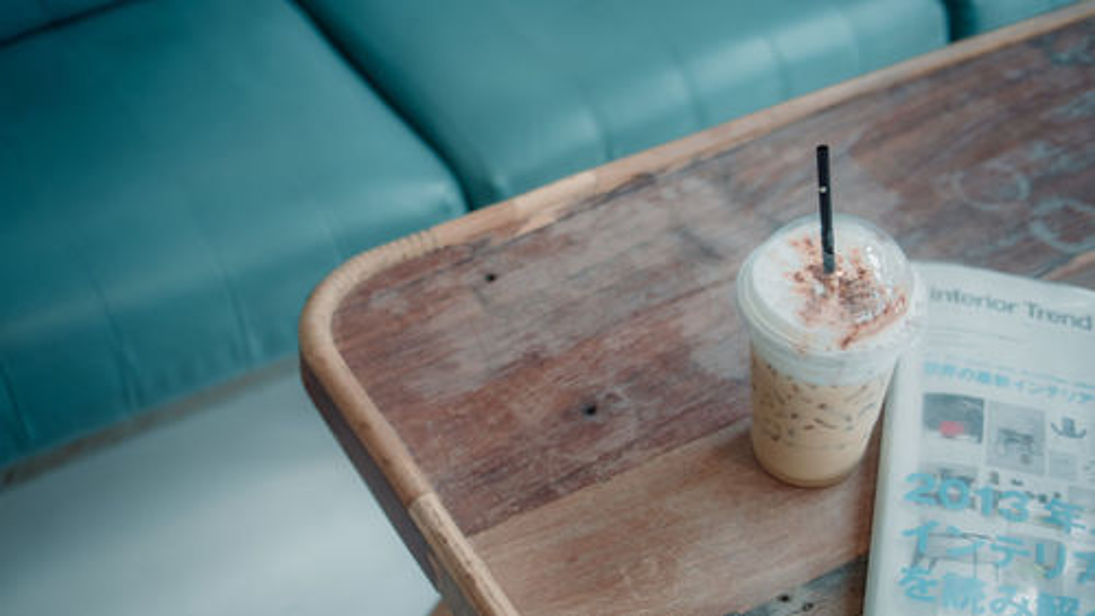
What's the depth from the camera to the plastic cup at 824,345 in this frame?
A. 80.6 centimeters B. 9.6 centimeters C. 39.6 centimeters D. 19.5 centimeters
A

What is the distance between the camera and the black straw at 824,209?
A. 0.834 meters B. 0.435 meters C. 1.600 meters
A

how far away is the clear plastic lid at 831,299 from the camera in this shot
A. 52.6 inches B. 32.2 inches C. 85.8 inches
B

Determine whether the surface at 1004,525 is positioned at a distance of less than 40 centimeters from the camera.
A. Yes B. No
B

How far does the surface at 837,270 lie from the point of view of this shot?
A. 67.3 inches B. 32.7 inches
B

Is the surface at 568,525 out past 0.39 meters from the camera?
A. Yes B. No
A

